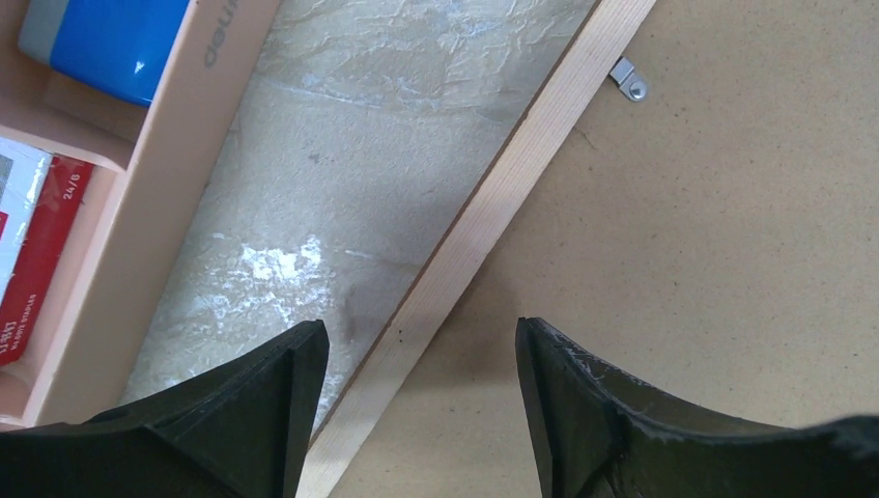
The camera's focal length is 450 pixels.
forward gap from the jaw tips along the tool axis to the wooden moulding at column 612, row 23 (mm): 70
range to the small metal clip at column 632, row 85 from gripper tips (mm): 112
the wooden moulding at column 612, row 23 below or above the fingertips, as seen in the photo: above
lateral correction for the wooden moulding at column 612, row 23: right
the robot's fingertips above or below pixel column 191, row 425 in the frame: above
